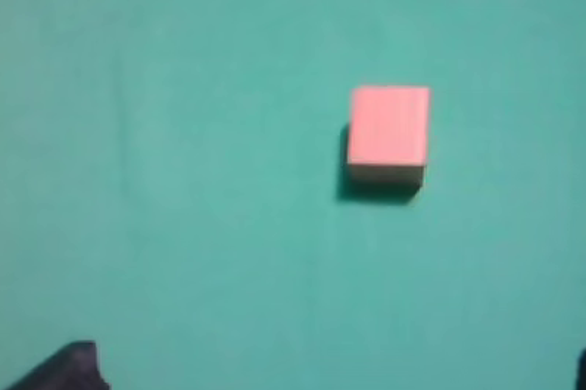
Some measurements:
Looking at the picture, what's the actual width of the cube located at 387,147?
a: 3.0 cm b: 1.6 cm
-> a
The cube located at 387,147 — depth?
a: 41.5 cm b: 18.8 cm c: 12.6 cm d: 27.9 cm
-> d
